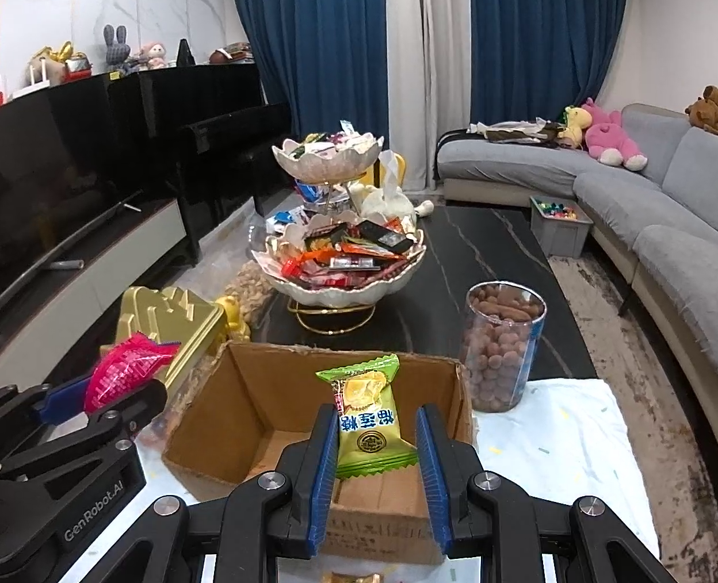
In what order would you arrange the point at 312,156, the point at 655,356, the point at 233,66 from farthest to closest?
the point at 233,66, the point at 655,356, the point at 312,156

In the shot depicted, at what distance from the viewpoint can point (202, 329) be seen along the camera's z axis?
0.444 metres

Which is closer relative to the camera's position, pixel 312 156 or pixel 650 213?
pixel 312 156

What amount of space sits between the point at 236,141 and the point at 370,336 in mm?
1762

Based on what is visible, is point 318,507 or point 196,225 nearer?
point 318,507

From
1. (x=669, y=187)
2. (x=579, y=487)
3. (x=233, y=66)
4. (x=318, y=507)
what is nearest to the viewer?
(x=318, y=507)

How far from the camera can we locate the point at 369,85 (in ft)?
7.260

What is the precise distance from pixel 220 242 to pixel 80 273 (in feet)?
3.011

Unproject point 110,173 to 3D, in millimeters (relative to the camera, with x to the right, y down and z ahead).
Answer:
(-1262, -622, 1407)

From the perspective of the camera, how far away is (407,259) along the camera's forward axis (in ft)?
1.800

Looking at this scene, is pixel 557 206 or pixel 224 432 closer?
pixel 224 432

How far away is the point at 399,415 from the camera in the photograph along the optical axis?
350 mm

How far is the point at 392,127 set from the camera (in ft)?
7.682

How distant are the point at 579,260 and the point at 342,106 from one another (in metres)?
1.875

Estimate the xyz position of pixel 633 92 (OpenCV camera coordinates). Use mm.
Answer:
(2087, -1629, 1814)

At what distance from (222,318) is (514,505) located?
479mm

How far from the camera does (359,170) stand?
0.580 meters

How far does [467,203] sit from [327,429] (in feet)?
6.438

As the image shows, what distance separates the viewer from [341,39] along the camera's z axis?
2.062m

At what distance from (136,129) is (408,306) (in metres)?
1.726

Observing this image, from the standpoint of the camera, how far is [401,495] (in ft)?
1.076

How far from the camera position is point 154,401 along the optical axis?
0.152 meters

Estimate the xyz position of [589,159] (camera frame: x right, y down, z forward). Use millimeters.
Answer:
(1366, -827, 1698)
